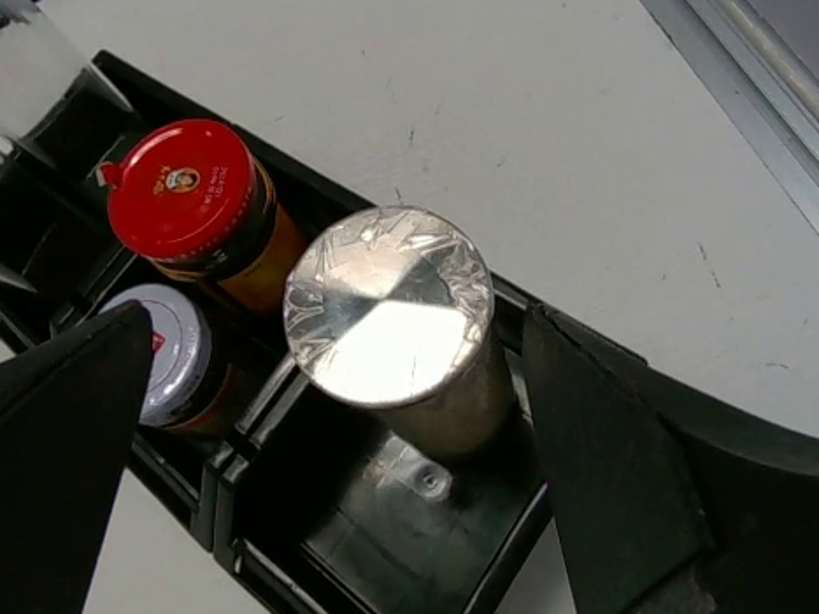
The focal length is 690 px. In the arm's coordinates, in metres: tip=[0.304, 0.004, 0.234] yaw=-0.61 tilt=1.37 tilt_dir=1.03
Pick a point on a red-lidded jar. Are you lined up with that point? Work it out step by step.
Red-lidded jar: pixel (195, 207)
Going straight down, the gripper lands at: (408, 397)
Error right in the picture ≈ -0.090 m
Error up in the picture ≈ 0.086 m
Picture right, in the arm's axes = (cos(yaw), sin(yaw)) = (cos(-0.61), sin(-0.61)) = (0.820, -0.573)
Picture up, in the arm's axes = (-sin(yaw), cos(yaw)) = (0.573, 0.820)
Move = error right × picture right + error up × picture up = -0.090 × (0.820, -0.573) + 0.086 × (0.573, 0.820) = (-0.025, 0.122) m
New position = tip + move = (0.304, 0.004) + (-0.025, 0.122) = (0.279, 0.126) m
Length of the move = √((-0.025)² + 0.122²) = 0.125 m
Lined up (within 0.02 m)? 0.125 ≥ 0.02, so no
